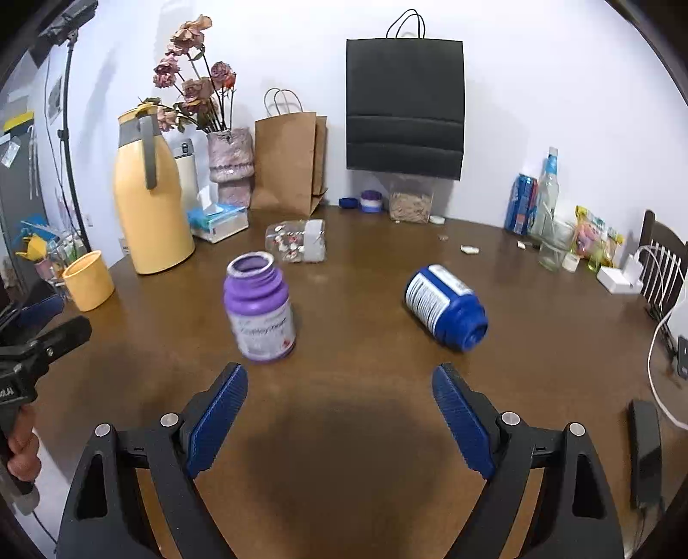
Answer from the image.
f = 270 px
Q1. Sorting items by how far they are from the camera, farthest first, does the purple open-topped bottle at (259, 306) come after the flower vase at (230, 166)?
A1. yes

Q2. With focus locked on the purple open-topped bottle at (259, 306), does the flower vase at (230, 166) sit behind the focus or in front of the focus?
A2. behind the focus

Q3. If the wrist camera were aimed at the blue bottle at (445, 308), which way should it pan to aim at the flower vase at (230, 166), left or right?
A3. left

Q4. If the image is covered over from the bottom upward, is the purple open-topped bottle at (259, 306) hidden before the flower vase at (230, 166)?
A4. yes

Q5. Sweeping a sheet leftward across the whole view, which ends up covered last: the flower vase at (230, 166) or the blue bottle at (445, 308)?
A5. the flower vase

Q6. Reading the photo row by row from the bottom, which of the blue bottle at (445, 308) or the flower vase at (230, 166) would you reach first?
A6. the blue bottle

